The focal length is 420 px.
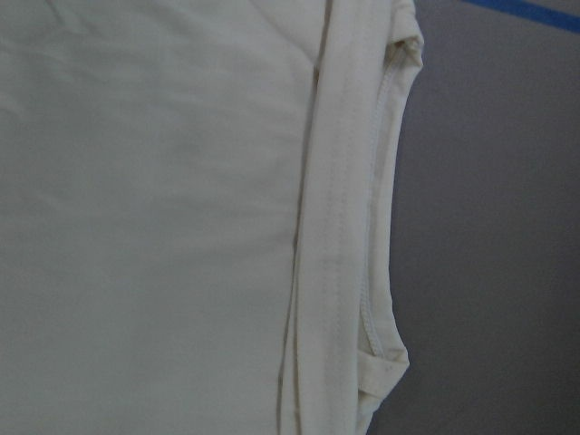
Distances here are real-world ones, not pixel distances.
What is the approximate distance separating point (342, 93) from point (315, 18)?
0.145 feet

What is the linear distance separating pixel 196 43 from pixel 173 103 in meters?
0.033

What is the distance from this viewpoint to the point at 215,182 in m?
0.204

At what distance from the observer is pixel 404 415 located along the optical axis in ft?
0.709

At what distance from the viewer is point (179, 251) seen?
0.199m

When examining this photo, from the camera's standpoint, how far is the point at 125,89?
20.0 cm

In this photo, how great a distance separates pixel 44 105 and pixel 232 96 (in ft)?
0.285

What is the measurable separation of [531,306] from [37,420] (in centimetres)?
25.3

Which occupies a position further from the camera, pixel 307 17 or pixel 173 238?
pixel 307 17

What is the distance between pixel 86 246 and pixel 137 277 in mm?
27

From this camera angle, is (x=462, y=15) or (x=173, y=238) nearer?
(x=173, y=238)

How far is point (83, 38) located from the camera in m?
0.201

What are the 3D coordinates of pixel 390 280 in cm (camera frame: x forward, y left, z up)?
(21.9, -5.2, -3.4)

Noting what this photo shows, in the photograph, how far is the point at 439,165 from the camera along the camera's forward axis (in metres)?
0.226

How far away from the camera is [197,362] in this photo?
0.198 meters

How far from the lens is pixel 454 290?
8.79 inches

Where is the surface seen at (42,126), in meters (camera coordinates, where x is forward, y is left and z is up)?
(0.194, 0.116, 0.042)

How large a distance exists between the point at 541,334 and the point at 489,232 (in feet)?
0.208

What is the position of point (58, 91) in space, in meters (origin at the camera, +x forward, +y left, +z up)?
(0.196, 0.109, 0.059)

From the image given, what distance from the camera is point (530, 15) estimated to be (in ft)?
0.781

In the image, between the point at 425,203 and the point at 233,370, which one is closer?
the point at 233,370
